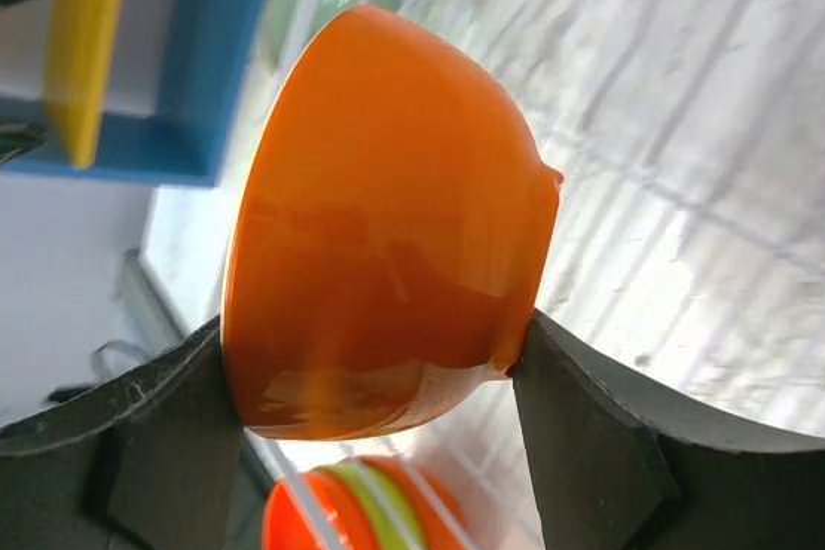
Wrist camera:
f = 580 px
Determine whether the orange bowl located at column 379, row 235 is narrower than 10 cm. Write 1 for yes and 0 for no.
1
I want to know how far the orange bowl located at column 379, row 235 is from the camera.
Approximately 111 mm.
